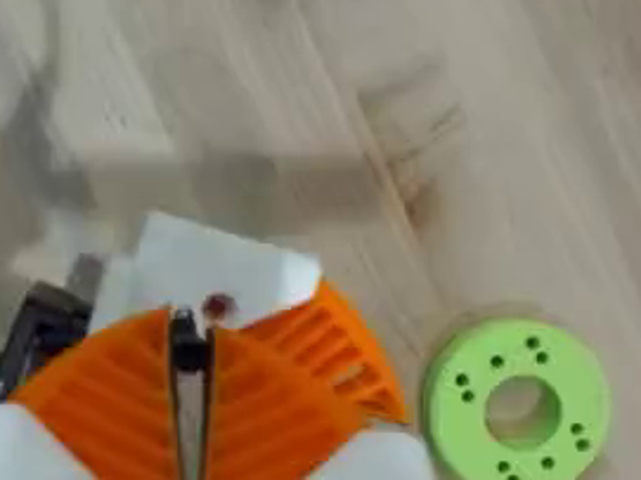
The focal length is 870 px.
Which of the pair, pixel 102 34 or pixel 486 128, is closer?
pixel 102 34

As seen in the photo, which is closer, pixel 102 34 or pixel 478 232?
pixel 102 34

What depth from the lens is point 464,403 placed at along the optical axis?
16.98 inches

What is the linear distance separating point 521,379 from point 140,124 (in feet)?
0.746

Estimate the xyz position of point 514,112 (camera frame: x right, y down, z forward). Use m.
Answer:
(0.092, -0.062, 0.450)

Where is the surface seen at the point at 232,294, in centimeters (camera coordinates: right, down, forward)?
(-2.5, 1.5, 24.4)

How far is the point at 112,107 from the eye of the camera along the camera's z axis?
16.11 inches

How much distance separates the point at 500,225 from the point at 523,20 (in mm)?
100

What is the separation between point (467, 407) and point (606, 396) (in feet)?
0.225

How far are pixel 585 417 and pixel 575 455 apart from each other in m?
0.019

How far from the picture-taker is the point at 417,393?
0.446 m

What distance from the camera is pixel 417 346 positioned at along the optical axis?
44.6 cm

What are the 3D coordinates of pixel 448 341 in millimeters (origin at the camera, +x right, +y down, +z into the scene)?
(62, 51, 448)

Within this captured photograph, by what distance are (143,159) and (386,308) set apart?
14.1 cm

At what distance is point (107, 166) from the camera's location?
1.345 ft

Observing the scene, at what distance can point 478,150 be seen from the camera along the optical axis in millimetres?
447

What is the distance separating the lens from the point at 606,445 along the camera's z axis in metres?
0.469

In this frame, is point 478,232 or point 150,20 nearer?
point 150,20

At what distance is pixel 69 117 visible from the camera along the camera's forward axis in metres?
0.405

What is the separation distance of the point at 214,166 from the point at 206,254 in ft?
0.605

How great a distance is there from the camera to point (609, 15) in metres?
0.457
